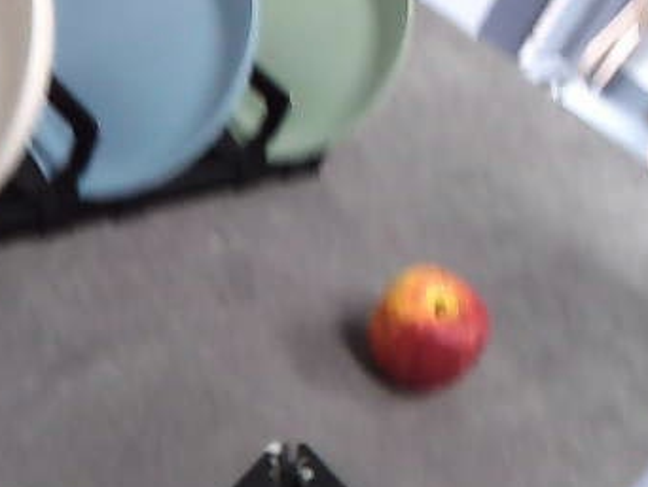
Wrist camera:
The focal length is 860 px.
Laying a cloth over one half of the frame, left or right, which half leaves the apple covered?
Right
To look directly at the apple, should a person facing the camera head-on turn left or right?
Left
